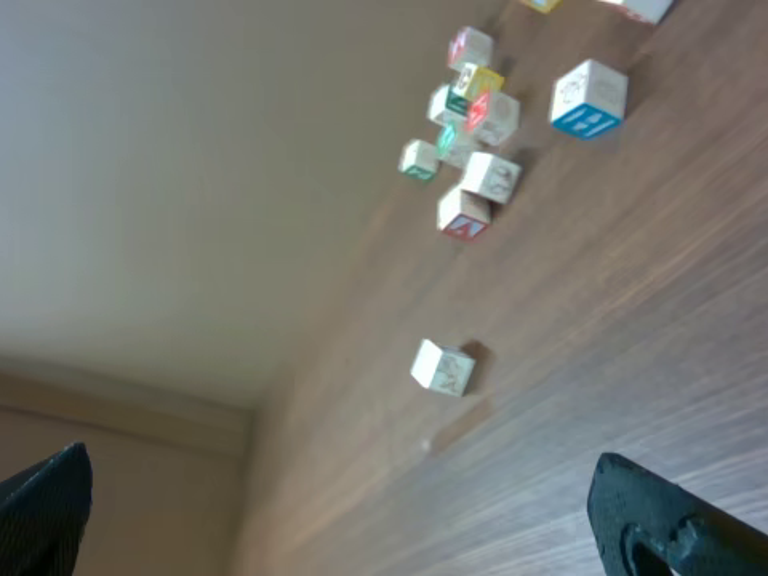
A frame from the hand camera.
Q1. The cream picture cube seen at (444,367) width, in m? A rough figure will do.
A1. 0.04 metres

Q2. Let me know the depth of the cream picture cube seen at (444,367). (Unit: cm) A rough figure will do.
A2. 37 centimetres

